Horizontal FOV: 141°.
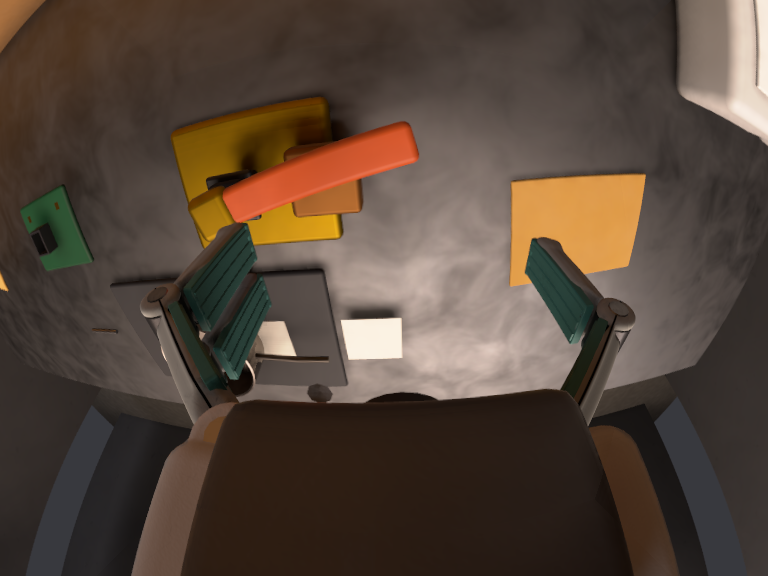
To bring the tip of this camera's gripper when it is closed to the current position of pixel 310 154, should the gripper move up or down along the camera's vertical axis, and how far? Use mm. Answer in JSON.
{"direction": "up", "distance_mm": 53}

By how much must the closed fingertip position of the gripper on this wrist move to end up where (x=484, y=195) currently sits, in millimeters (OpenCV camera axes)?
(72, -58, 90)

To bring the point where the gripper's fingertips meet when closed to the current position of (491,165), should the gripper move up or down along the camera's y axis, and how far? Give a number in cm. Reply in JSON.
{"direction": "up", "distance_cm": 7.7}

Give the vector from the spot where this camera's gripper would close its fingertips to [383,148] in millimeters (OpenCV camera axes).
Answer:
(-4, -54, 6)

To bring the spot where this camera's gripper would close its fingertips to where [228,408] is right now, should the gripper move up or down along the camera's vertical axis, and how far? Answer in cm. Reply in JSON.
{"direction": "down", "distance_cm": 3.4}

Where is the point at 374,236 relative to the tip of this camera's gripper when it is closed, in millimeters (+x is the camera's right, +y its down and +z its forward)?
(-12, -28, 112)

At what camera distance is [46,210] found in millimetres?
202

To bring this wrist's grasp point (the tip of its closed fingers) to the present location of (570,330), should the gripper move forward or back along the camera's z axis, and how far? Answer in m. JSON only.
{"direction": "back", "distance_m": 0.037}

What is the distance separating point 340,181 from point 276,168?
0.112 ft

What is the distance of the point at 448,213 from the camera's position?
232mm

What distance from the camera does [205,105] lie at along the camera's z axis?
0.578ft

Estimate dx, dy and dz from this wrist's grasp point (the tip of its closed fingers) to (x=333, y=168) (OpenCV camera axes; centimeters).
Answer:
(-2.9, -4.6, 1.2)

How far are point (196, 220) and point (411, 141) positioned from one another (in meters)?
0.128

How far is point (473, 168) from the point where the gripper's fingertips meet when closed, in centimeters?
12.4

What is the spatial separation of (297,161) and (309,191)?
0.056 feet

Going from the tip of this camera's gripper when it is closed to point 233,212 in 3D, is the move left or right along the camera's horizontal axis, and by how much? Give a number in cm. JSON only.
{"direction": "left", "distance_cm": 8.8}

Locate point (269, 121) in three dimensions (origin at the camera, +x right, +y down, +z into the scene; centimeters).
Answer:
(-7.8, -11.3, 18.2)

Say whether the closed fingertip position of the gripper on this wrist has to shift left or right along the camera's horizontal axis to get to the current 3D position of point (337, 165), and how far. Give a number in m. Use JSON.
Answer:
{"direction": "left", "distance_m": 0.027}

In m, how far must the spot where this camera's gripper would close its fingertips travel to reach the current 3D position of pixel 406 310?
0.162

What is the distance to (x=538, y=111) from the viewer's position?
0.592 feet
